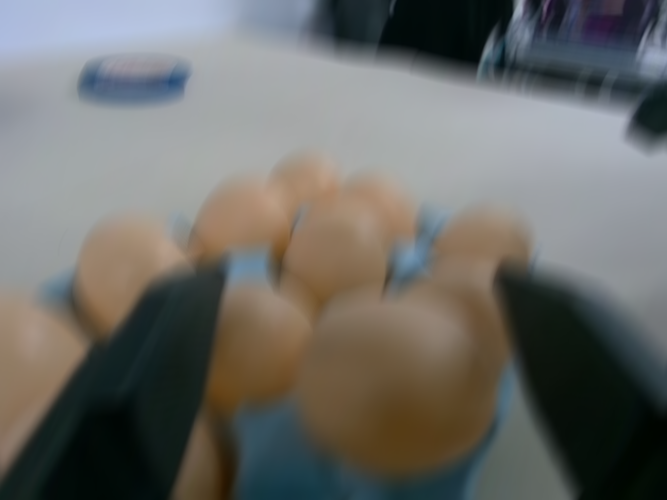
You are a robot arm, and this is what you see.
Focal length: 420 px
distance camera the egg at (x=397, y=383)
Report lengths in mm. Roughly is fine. 80 millimeters.
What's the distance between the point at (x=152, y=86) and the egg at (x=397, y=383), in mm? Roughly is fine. 493 millimeters.
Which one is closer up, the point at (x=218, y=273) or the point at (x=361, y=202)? The point at (x=218, y=273).
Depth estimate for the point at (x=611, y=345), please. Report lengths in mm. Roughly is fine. 64 millimeters.
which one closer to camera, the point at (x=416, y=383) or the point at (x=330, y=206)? The point at (x=416, y=383).
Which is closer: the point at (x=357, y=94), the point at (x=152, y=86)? The point at (x=152, y=86).
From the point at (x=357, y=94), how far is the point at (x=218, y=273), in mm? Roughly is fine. 505 millimeters.
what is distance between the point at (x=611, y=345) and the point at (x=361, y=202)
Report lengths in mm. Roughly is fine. 140 millimeters.
